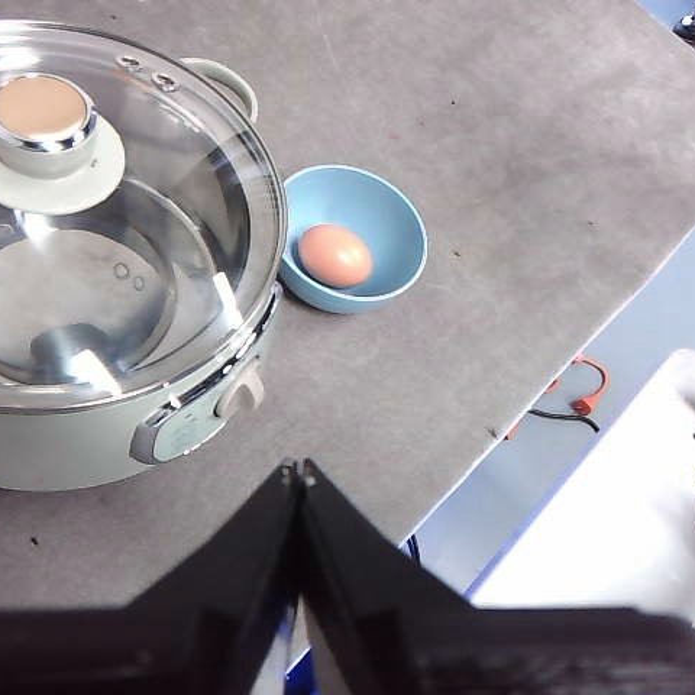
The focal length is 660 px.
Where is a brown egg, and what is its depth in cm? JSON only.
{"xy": [333, 255], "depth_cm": 47.7}
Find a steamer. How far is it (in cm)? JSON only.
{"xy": [42, 422], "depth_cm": 28.6}
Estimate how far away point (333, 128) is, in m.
0.592
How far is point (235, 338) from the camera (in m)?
0.326
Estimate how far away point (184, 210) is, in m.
0.432
